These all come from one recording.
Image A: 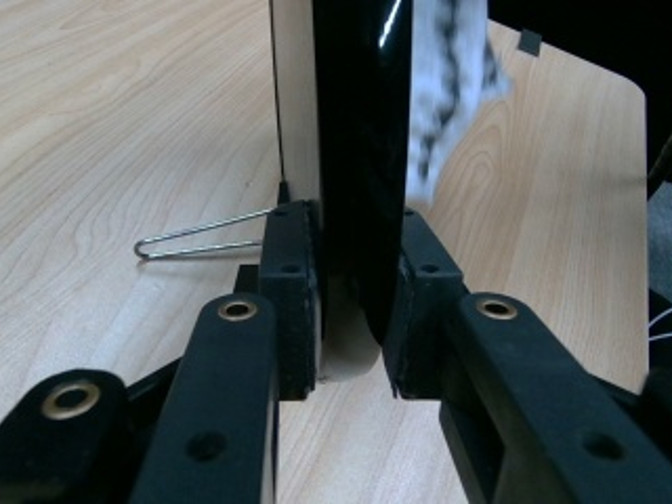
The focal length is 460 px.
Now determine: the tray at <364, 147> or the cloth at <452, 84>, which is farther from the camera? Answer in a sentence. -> The cloth is the farther one.
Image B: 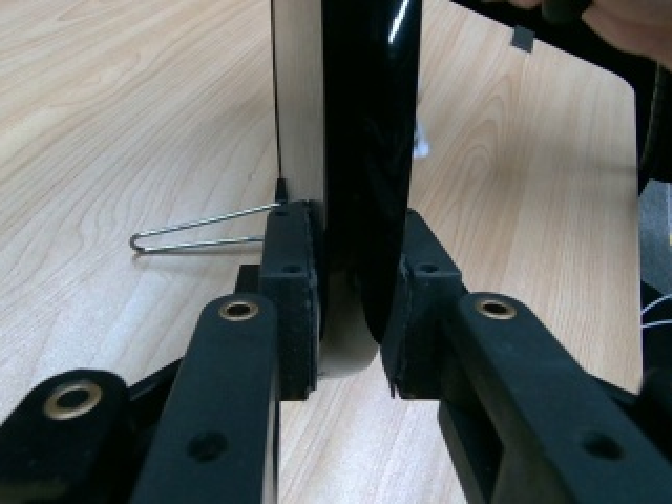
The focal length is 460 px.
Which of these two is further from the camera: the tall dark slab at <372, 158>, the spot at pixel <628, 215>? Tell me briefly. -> Probably the spot at pixel <628, 215>.
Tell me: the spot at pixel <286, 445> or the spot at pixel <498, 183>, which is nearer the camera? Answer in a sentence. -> The nearer one is the spot at pixel <286, 445>.
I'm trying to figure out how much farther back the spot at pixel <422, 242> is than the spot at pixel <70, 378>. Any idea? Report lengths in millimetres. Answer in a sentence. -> The spot at pixel <422, 242> is 35mm farther back.
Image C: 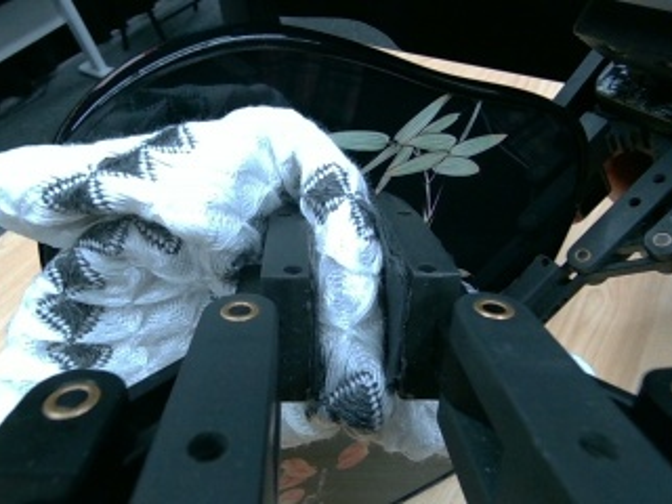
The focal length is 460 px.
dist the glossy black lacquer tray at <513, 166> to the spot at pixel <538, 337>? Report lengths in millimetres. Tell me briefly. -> Just about 84mm.
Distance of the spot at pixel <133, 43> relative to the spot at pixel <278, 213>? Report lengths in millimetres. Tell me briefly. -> 2406mm or so.
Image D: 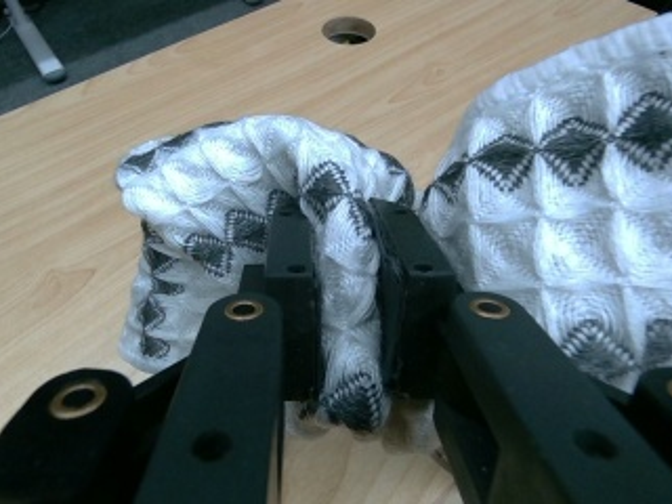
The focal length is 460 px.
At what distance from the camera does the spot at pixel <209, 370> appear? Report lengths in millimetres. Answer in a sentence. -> It's 60mm away.
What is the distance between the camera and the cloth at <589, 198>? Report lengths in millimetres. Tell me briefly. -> 92mm, roughly.
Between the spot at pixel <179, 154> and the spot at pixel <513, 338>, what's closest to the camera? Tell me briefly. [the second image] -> Looks like the spot at pixel <513, 338>.
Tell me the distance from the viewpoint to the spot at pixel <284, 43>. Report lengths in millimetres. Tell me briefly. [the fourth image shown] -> Around 407mm.
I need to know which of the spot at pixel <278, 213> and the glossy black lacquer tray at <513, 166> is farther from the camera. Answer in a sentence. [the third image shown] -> The glossy black lacquer tray at <513, 166> is further.
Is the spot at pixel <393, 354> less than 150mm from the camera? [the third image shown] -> Yes
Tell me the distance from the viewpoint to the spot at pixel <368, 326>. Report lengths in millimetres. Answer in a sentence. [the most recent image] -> The camera is 91mm from the spot at pixel <368, 326>.
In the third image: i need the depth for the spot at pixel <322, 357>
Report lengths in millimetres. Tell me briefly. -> About 85mm from the camera.
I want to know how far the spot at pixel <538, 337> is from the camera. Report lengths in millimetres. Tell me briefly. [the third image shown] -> Depth: 69mm.
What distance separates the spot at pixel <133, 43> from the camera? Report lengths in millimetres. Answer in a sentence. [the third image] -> I'd say 2084mm.
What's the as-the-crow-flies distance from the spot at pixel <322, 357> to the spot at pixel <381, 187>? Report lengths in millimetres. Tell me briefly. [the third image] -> Best guess: 56mm.
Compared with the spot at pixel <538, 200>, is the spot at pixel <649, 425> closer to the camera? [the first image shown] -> Yes
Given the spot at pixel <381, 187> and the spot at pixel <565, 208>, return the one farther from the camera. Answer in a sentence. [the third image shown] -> The spot at pixel <565, 208> is further away.
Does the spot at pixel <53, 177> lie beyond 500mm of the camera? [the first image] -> No
